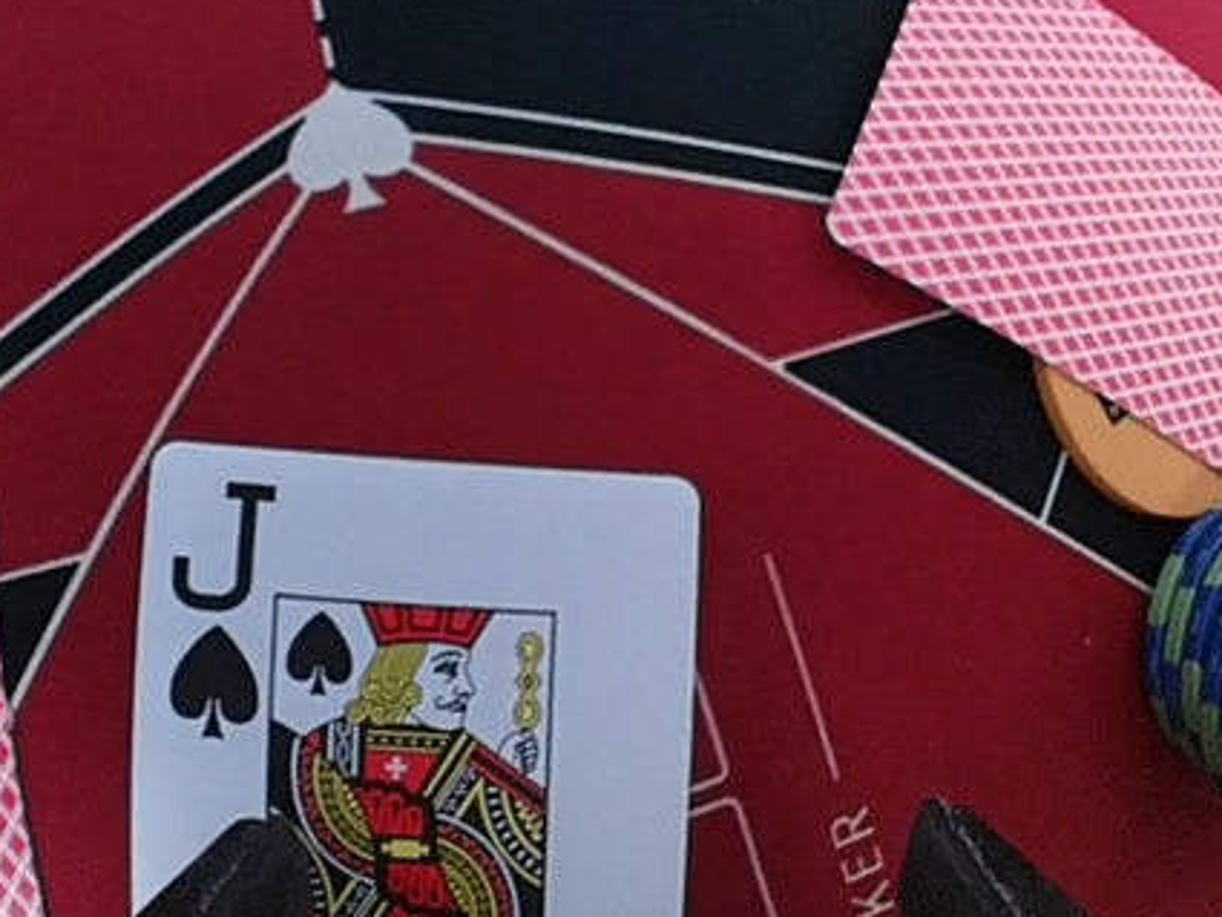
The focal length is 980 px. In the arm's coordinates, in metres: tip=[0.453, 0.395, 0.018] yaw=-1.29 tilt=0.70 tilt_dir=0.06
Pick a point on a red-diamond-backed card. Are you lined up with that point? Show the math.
Red-diamond-backed card: at (1048, 173)
Going straight down, the gripper lands at: (589, 852)
Offset right in the picture ≈ 0.067 m
Offset up in the picture ≈ 0.086 m
Picture right, in the arm's axes = (cos(yaw), sin(yaw)) = (cos(-1.29), sin(-1.29)) = (0.277, -0.961)
Picture up, in the arm's axes = (-sin(yaw), cos(yaw)) = (0.961, 0.277)
Move = offset right × picture right + offset up × picture up = 0.067 × (0.277, -0.961) + 0.086 × (0.961, 0.277) = (0.101, -0.041) m
New position = tip + move = (0.453, 0.395) + (0.101, -0.041) = (0.554, 0.354) m
Distance to move = √(0.101² + (-0.041)²) = 0.109 m
Lined up (within 0.02 m)? 0.109 ≥ 0.02, so no
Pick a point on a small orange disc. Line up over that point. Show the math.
Small orange disc: at (1131, 461)
Going straight down, the gripper lands at: (589, 852)
Offset right in the picture ≈ 0.076 m
Offset up in the picture ≈ 0.044 m
Picture right, in the arm's axes = (cos(yaw), sin(yaw)) = (cos(-1.29), sin(-1.29)) = (0.277, -0.961)
Picture up, in the arm's axes = (-sin(yaw), cos(yaw)) = (0.961, 0.277)
Move = offset right × picture right + offset up × picture up = 0.076 × (0.277, -0.961) + 0.044 × (0.961, 0.277) = (0.063, -0.061) m
New position = tip + move = (0.453, 0.395) + (0.063, -0.061) = (0.516, 0.334) m
Distance to move = √(0.063² + (-0.061)²) = 0.088 m
Lined up before the move (within 0.02 m)? 0.088 ≥ 0.02, so no
